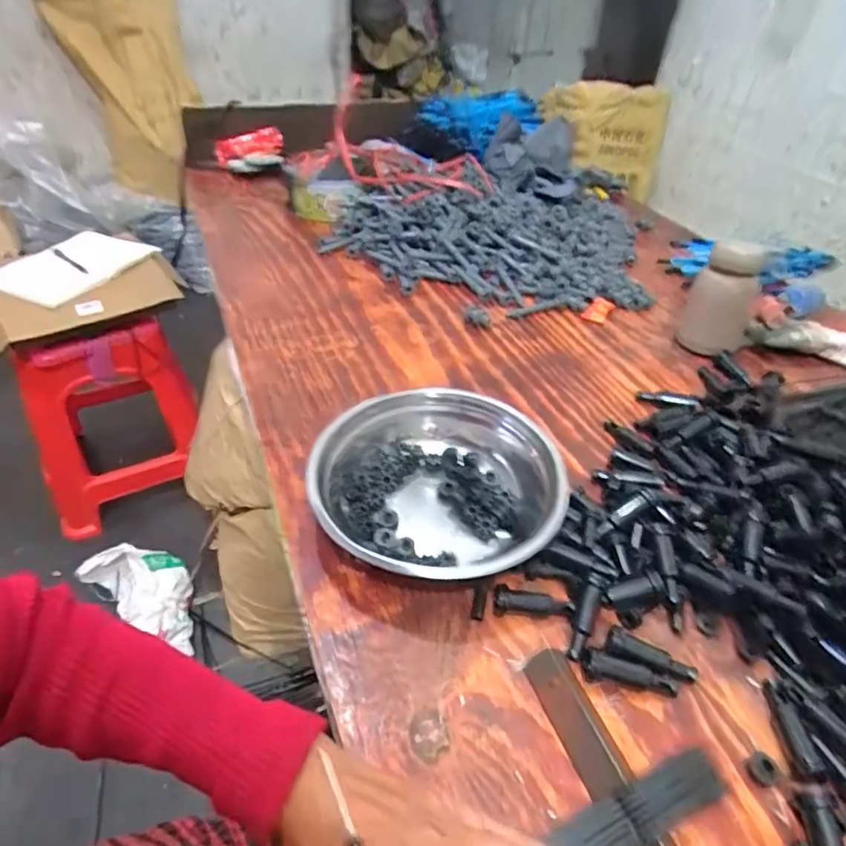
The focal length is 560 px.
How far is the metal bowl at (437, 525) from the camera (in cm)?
51.5
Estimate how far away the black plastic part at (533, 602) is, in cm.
45.4
